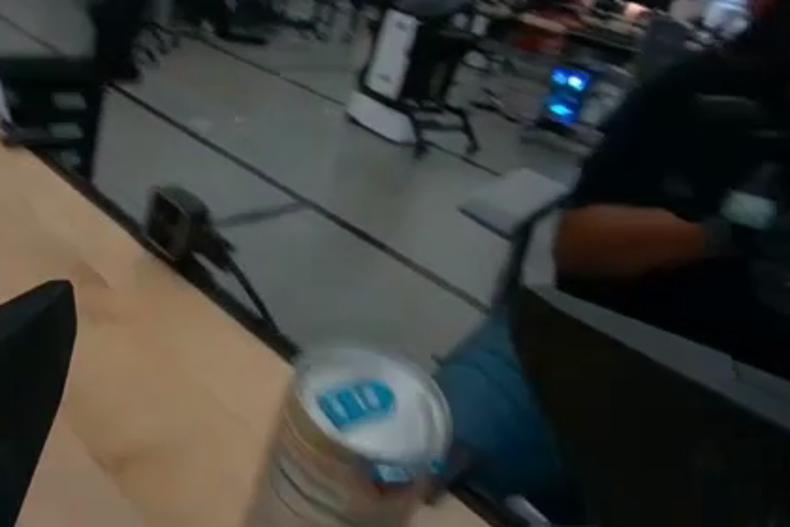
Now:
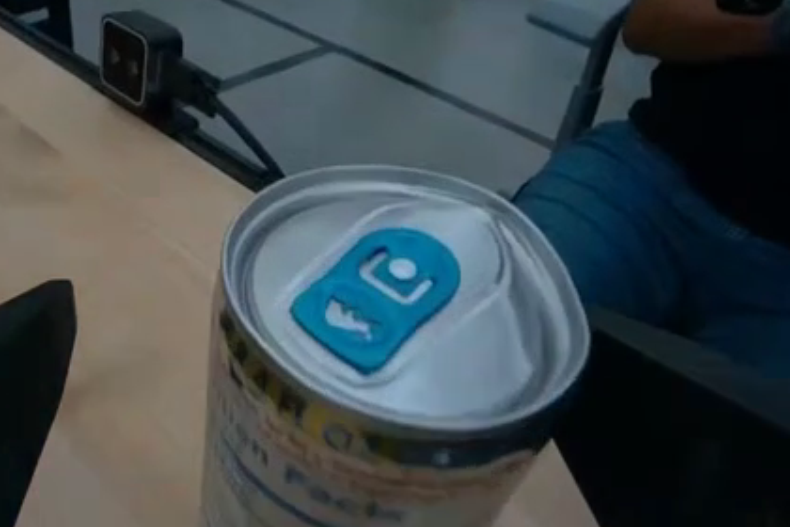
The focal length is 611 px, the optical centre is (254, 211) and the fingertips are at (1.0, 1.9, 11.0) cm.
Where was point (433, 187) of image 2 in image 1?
[391, 359]
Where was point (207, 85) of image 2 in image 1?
[224, 249]
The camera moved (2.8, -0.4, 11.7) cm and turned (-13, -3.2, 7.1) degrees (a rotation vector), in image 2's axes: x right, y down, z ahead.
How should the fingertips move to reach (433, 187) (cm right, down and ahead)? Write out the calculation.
Match in image 1: (391, 359)
Lens distortion: too large to triangulate
Depth ≈ 10.0 cm
Right of the camera = (x - centre x) * depth / focal length = (433 - 254) * 10.0 / 611 = 2.9 cm
Down from the camera = (y - centre y) * depth / focal length = (187 - 211) * 10.0 / 611 = -0.4 cm
Offset = (right, down, depth) - fingertips = (2.9, -0.4, 10.0) - (1.0, 1.9, 11.0) = (1.9, -2.3, -1.0) cm
Between the fingers? no
